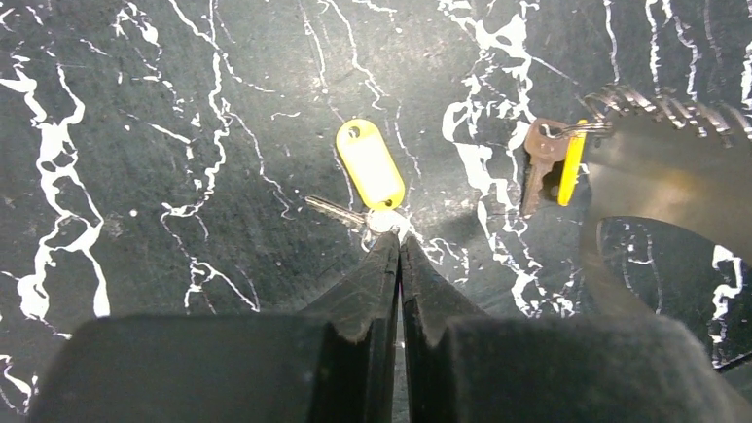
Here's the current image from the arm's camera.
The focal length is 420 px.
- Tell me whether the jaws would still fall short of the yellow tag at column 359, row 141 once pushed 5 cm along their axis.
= yep
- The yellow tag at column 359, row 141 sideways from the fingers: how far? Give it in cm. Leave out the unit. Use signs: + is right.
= -2.0
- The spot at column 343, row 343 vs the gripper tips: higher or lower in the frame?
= lower
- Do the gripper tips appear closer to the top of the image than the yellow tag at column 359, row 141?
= nope
